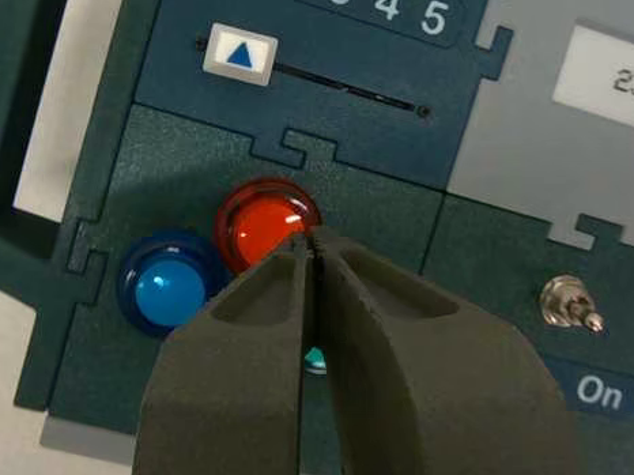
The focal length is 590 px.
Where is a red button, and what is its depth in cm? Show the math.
Pixel: (270, 210)
Edge pixels: (218, 244), (302, 190)
Apparent size = sqrt((302 - 218)**2 + (244 - 190)**2) = 100 px
Actual size ~ 2.9 cm
Distance from the camera = focal length * actual size / apparent size = 590 * 2.9 / 100 = 17.1 cm
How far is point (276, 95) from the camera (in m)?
0.176
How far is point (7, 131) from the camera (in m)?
0.171
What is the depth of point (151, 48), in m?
0.171
